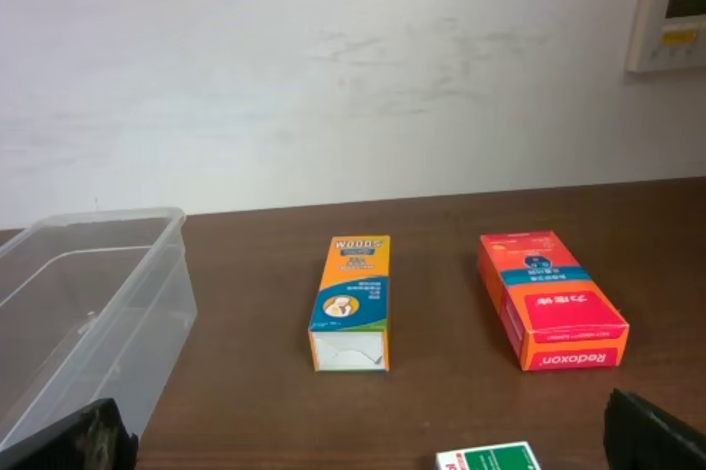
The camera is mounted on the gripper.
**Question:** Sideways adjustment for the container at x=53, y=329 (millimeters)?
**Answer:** 255 millimeters to the left

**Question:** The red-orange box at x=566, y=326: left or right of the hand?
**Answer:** right

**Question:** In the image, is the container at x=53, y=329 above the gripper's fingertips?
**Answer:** yes

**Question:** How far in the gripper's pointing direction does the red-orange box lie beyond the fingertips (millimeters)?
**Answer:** 193 millimeters

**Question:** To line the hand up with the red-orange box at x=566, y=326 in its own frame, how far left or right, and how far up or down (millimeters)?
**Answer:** 149 millimeters to the right, 103 millimeters down

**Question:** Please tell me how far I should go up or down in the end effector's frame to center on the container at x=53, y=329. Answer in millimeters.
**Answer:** 153 millimeters down

